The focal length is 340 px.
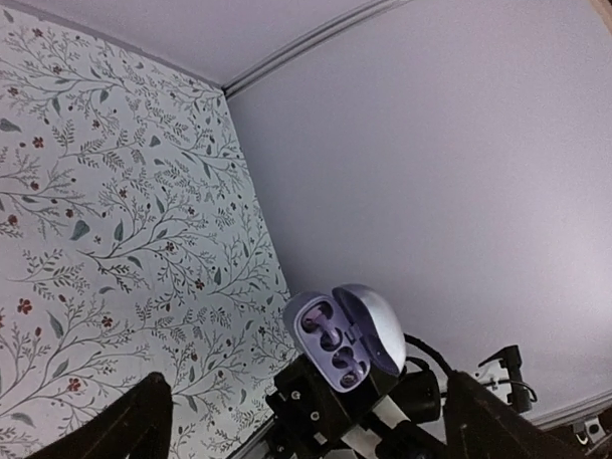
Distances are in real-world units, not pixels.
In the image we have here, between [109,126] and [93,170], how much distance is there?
0.087 m

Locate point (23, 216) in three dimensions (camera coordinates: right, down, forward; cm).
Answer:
(-30.9, -1.2, 28.8)

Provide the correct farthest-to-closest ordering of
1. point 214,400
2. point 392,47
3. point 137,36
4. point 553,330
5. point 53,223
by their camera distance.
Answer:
point 392,47
point 553,330
point 137,36
point 214,400
point 53,223

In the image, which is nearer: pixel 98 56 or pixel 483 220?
pixel 98 56

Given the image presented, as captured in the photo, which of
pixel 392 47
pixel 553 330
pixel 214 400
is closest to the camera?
pixel 214 400

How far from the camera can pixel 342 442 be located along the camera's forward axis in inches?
8.93

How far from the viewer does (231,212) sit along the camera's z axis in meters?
0.660

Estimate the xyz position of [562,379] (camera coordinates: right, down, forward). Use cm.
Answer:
(56.6, 33.6, 56.4)

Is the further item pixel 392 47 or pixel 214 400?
pixel 392 47

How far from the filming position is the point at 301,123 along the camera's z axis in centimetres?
78.1

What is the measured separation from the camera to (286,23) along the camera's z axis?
67.1 centimetres

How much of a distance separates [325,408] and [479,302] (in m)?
0.569

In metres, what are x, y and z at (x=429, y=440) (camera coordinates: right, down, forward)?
(0.083, 0.144, 0.193)

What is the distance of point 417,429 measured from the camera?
203 millimetres

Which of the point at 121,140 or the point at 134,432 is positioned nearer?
the point at 134,432

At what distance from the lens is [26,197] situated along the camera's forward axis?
0.972 feet

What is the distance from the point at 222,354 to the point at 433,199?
0.501 m

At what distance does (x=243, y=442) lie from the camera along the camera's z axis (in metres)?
0.453

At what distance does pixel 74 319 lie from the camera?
310 mm

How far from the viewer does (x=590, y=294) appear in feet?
1.777

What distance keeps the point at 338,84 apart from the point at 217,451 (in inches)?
29.73

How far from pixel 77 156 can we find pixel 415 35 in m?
0.706

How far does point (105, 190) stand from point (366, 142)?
53.1cm
